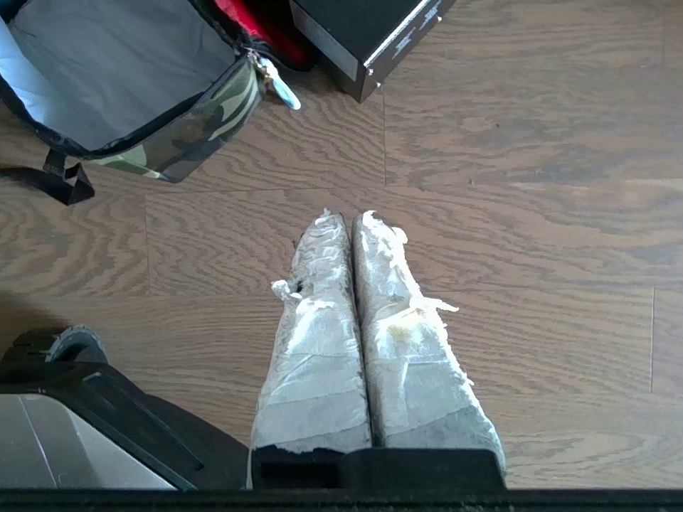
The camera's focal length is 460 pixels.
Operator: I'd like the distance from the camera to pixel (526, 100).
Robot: 21.6 in
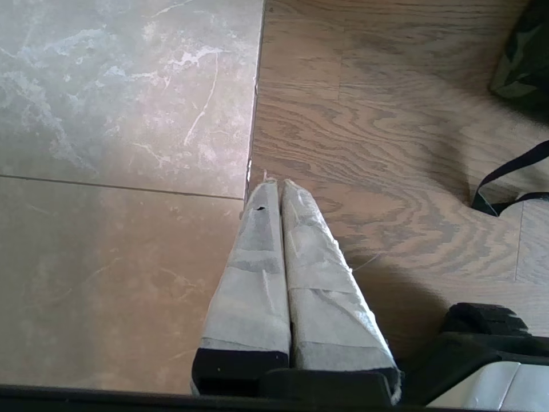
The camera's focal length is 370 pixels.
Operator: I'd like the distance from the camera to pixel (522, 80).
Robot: 20.9 in
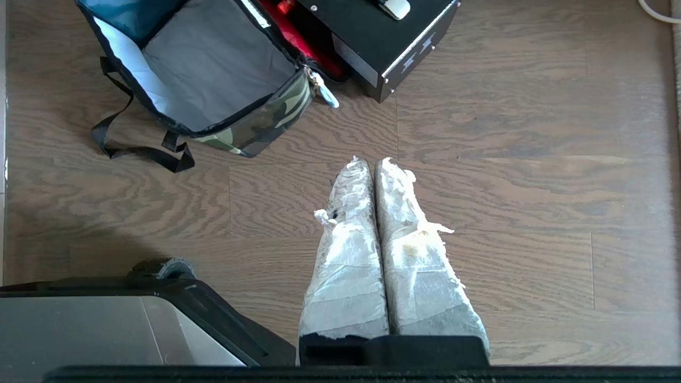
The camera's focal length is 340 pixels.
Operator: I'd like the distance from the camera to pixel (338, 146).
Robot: 23.4 in
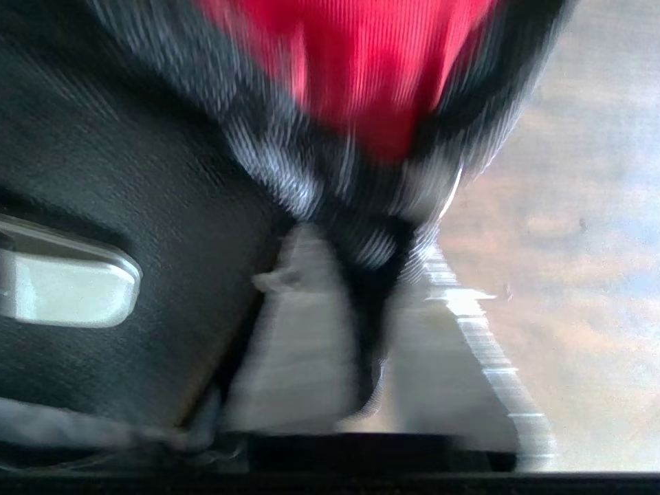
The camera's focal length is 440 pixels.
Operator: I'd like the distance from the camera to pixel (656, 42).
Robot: 8.5 in
